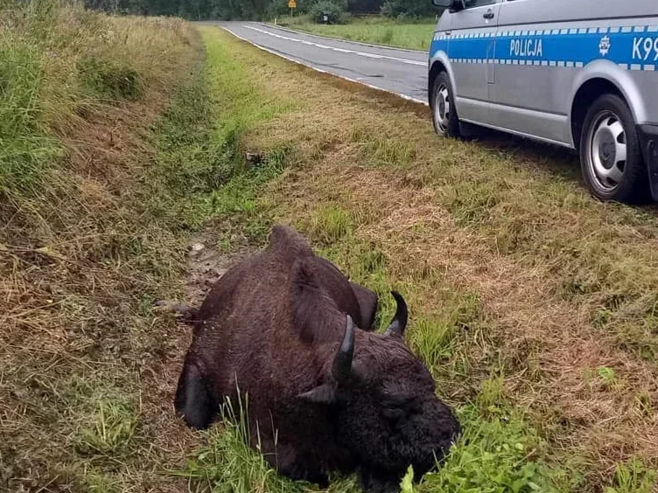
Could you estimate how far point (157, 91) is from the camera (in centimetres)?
1180

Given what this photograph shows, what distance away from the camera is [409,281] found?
485cm

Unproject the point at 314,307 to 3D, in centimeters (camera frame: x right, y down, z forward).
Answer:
(-8, 31, 371)

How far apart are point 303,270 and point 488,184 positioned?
8.63 feet

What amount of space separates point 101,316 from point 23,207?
106cm

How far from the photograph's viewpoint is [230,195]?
7.41 m

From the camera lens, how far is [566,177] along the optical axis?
20.8ft

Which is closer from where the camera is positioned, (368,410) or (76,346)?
(368,410)

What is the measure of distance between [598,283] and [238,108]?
326 inches

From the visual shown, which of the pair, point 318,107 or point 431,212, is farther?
point 318,107

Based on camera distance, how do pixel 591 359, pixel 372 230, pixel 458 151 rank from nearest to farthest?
pixel 591 359 < pixel 372 230 < pixel 458 151

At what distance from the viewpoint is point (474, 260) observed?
4996 mm

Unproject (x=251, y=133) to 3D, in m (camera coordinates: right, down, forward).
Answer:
(-0.99, -1.44, 9.12)

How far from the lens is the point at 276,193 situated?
7.23m

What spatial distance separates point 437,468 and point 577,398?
0.88 m

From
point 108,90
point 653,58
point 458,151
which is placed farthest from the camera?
point 108,90

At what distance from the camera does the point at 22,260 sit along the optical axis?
4313 millimetres

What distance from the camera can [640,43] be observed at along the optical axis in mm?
4990

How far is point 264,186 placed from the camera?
754cm

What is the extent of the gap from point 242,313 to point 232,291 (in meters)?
0.35

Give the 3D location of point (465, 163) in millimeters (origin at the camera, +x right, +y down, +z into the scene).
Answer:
(1257, -768, 6852)

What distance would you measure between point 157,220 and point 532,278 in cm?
337

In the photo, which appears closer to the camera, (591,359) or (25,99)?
(591,359)
